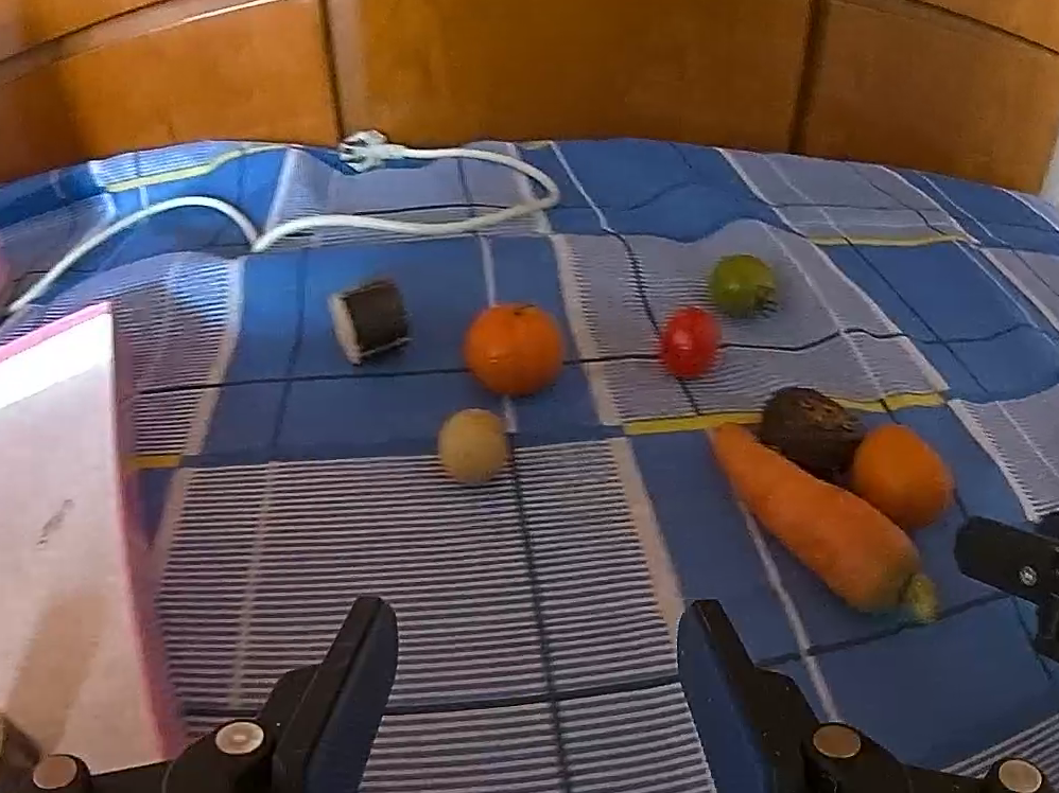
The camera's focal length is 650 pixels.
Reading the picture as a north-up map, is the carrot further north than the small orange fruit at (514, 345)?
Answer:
no
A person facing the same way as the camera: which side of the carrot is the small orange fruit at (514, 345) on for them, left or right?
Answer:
left
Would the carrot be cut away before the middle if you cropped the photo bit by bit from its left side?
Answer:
no
